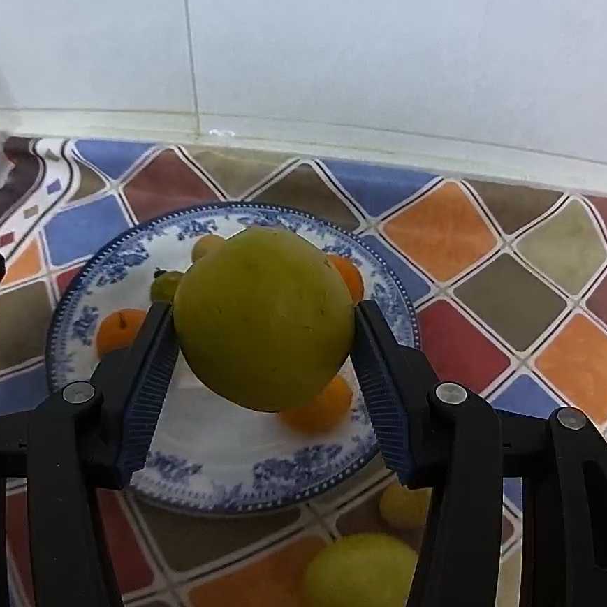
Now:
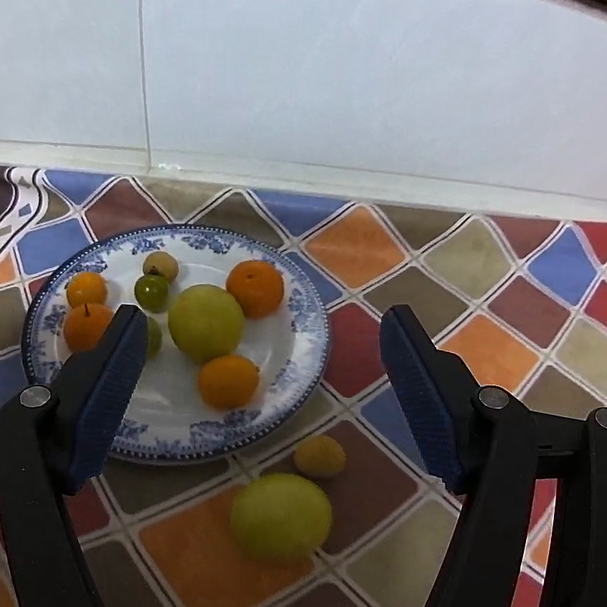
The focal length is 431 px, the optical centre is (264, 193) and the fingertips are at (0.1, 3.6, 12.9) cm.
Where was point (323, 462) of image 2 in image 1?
[413, 510]
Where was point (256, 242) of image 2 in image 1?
[327, 223]
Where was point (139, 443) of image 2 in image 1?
[190, 489]
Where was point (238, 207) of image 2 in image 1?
[305, 181]
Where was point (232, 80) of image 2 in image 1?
[297, 29]
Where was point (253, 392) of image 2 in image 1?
[333, 420]
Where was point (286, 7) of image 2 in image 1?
out of view
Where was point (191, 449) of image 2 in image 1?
[255, 497]
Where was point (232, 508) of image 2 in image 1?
[306, 573]
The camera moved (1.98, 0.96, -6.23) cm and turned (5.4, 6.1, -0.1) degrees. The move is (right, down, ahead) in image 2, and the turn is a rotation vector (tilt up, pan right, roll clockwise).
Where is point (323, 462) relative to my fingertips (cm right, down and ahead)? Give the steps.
In image 1: (413, 510)
Lens distortion: too large to triangulate
Depth by eye ≈ 19.8 cm
Right of the camera ≈ 3.2 cm
Down from the camera ≈ 14.5 cm
From the fingertips = (right, down, depth) − fingertips = (3.2, 14.5, 19.8) − (0.1, 3.6, 12.9) = (3.1, 10.9, 6.9) cm
Between the fingers? no
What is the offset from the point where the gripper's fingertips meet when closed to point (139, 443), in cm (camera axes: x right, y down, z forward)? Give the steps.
In image 1: (190, 489)
Lens distortion: too large to triangulate
Depth by eye ≈ 20.6 cm
Right of the camera ≈ -7.0 cm
Down from the camera ≈ 14.0 cm
From the fingertips = (right, down, depth) − fingertips = (-7.0, 14.0, 20.6) − (0.1, 3.6, 12.9) = (-7.1, 10.4, 7.7) cm
Between the fingers? no
